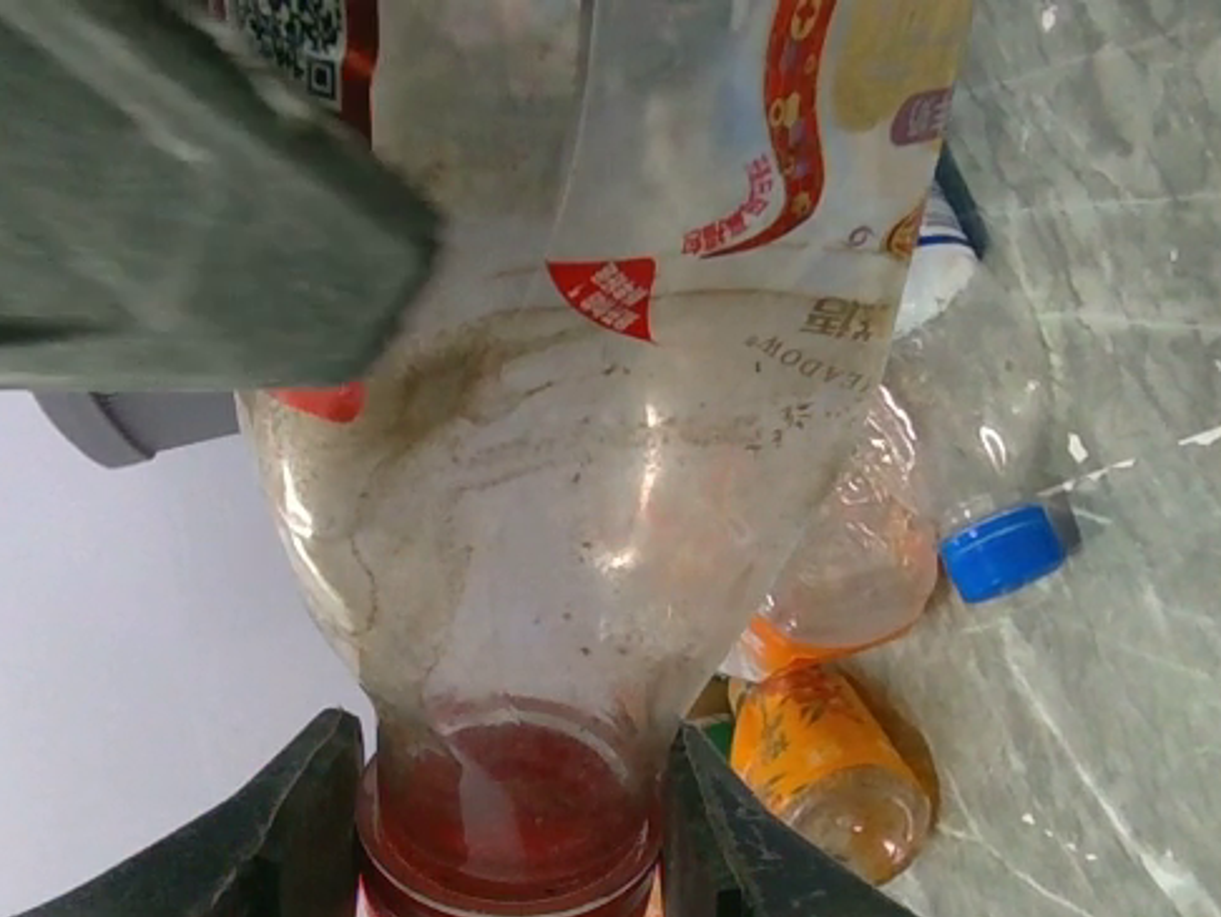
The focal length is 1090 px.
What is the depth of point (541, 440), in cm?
9.0
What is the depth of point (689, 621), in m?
0.104
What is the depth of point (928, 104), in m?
0.084
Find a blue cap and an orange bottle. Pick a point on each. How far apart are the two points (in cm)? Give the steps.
Blue cap: pixel (1008, 548), depth ≈ 29.6 cm
Orange bottle: pixel (825, 754), depth ≈ 40.4 cm
Difference across the image ≈ 7.5 cm
Depth difference = 40.4 − 29.6 = 10.8 cm
Distance = √(difference across the image² + depth difference²) = √(7.5² + 10.8²) = 13.1 cm
